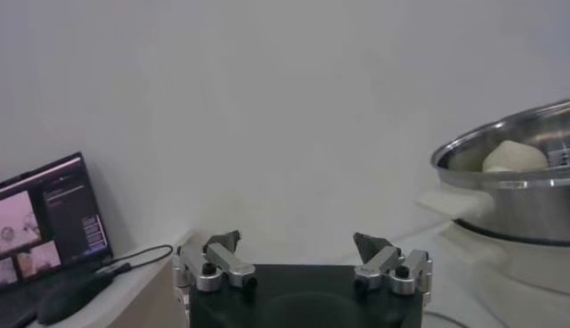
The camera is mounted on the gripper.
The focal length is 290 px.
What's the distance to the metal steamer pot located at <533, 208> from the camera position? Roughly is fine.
Around 27 cm.
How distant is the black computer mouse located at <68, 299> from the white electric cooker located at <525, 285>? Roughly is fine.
Around 59 cm.
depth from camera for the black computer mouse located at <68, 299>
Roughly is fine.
Around 42 cm.
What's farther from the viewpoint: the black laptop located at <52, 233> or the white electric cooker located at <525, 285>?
The black laptop.
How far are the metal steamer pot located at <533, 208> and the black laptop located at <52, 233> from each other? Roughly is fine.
Around 89 cm.
